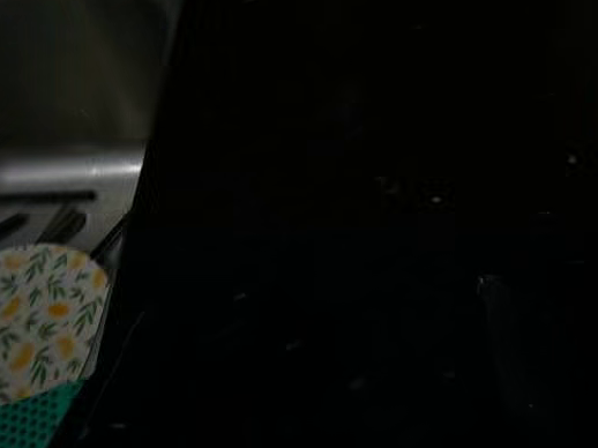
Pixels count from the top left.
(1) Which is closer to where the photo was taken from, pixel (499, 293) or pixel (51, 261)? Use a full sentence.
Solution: Between pixel (499, 293) and pixel (51, 261), the lens is nearest to pixel (499, 293).
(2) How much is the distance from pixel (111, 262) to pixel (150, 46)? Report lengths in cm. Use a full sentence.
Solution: As the crow flies, pixel (111, 262) to pixel (150, 46) is 18.8 centimeters.
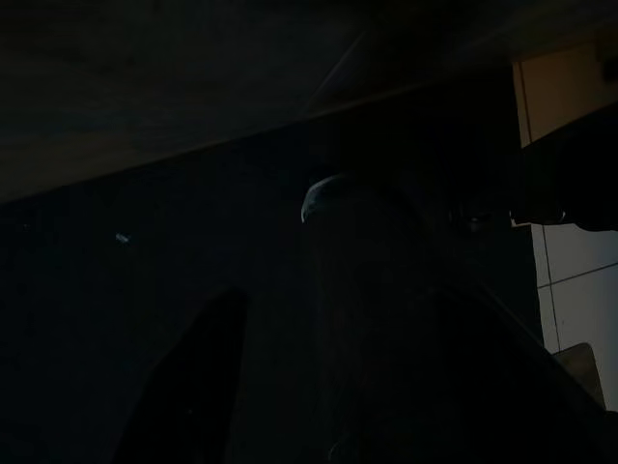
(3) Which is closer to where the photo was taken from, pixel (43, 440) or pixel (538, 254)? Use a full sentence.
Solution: Between pixel (43, 440) and pixel (538, 254), the lens is nearest to pixel (43, 440).
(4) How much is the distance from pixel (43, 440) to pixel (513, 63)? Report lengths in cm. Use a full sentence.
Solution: As the crow flies, pixel (43, 440) to pixel (513, 63) is 90.1 centimeters.
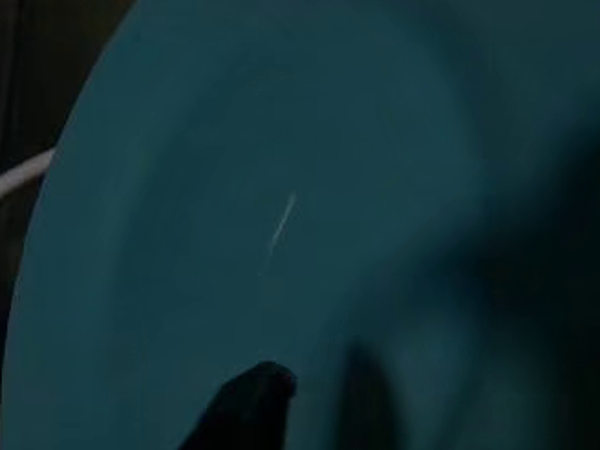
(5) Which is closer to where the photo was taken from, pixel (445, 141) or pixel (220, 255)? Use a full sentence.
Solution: Between pixel (445, 141) and pixel (220, 255), the lens is nearest to pixel (445, 141).
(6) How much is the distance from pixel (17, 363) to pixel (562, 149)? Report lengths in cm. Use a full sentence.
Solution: As the crow flies, pixel (17, 363) to pixel (562, 149) is 17.9 centimeters.
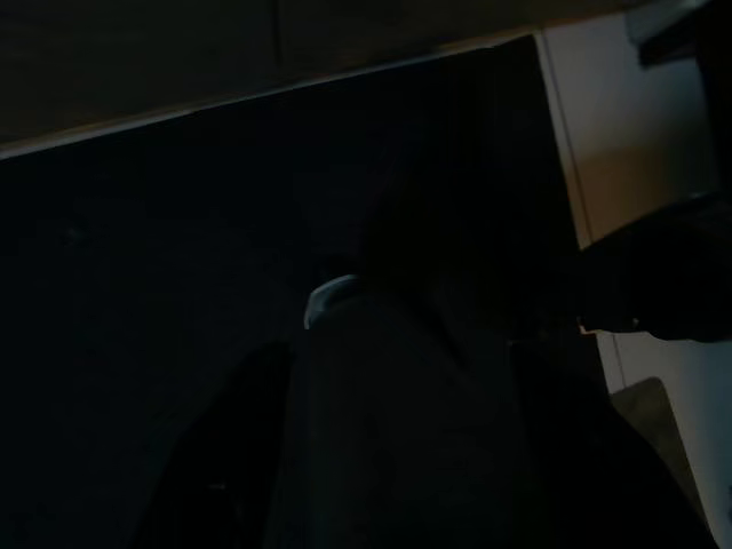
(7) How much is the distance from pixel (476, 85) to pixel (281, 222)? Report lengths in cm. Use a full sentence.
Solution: As the crow flies, pixel (476, 85) to pixel (281, 222) is 33.1 centimeters.
